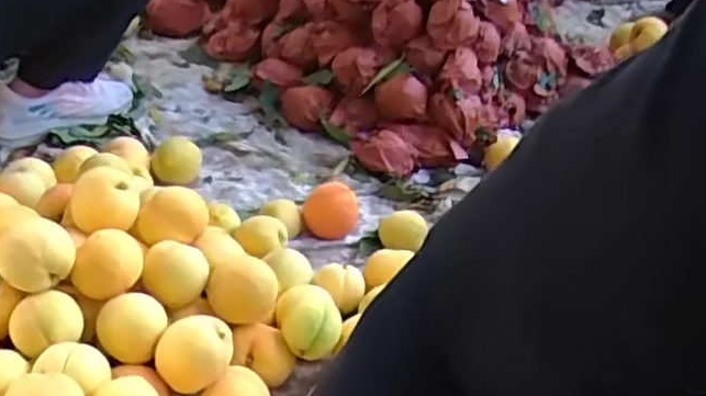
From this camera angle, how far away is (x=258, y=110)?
4.262ft

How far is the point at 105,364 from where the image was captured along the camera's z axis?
69.6 centimetres

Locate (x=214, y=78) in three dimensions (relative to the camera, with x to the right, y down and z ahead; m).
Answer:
(-0.251, -0.217, 1.361)

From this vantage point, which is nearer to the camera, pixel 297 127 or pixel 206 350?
pixel 206 350

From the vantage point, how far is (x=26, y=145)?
1.132 metres

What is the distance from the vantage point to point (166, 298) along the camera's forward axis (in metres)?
0.792

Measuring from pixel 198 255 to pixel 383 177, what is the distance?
17.01 inches

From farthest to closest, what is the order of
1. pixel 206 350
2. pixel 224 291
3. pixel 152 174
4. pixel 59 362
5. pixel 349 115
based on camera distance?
1. pixel 349 115
2. pixel 152 174
3. pixel 224 291
4. pixel 206 350
5. pixel 59 362

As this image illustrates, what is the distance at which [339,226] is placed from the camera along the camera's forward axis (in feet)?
3.399

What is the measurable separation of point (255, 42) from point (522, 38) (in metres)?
0.485

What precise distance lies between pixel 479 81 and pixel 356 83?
0.670 feet

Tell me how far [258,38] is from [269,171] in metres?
0.312

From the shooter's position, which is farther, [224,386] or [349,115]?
[349,115]

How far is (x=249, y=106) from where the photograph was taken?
1314mm

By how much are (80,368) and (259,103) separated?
72.4cm

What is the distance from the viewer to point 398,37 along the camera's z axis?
124.6 centimetres

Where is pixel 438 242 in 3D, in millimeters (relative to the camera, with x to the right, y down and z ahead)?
(34, 18, 303)

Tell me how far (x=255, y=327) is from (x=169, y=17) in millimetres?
868

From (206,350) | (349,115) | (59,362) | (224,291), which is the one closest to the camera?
(59,362)

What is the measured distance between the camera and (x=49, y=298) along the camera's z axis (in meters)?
0.725

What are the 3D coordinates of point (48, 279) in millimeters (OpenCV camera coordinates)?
(-296, 79, 721)

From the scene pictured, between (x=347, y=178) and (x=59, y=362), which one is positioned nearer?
(x=59, y=362)

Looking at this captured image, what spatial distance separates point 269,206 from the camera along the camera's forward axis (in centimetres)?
103.4
